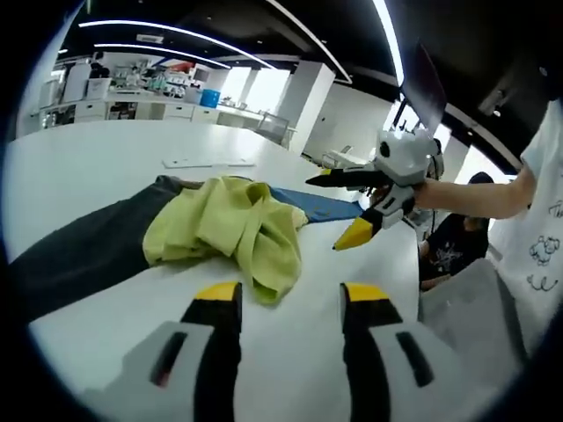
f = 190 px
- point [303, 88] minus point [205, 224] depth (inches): 149.6
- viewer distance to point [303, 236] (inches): 13.3
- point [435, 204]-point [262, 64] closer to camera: point [435, 204]
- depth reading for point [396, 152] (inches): 8.2
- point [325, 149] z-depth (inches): 202.3
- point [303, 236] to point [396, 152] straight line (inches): 8.4
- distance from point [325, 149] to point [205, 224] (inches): 210.0
